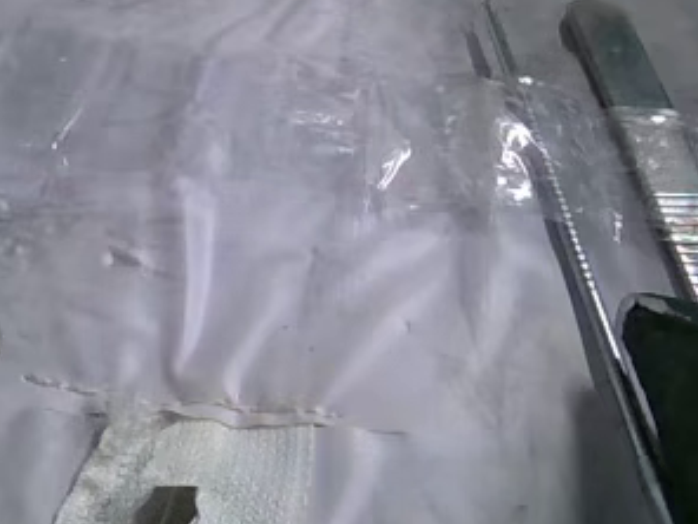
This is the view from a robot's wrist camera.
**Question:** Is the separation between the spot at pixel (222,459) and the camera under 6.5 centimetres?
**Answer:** no

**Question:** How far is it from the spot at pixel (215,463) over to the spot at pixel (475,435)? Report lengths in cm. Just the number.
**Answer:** 2.9

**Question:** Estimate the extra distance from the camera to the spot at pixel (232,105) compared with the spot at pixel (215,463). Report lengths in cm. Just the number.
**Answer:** 4.7

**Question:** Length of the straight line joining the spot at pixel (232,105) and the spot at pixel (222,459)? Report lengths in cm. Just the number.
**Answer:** 6.5

